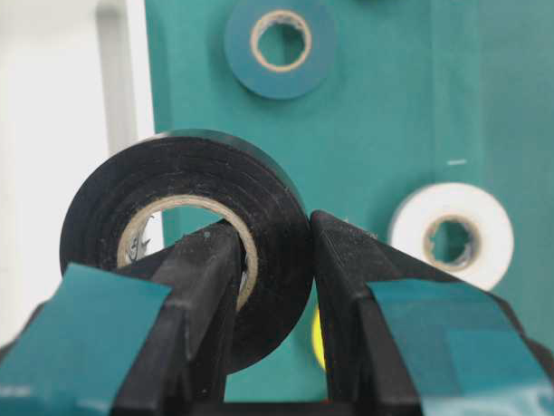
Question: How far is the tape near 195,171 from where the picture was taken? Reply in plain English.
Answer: Depth: 14.9 centimetres.

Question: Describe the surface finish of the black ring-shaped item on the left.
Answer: smooth and shiny

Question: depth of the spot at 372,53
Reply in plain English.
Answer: Its depth is about 38.4 centimetres.

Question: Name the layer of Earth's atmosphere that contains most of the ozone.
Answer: the stratosphere

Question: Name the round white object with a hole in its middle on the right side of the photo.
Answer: a roll of tape

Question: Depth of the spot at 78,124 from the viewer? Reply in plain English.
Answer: 39.4 centimetres from the camera.

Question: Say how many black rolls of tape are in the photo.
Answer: There is one black roll of tape.

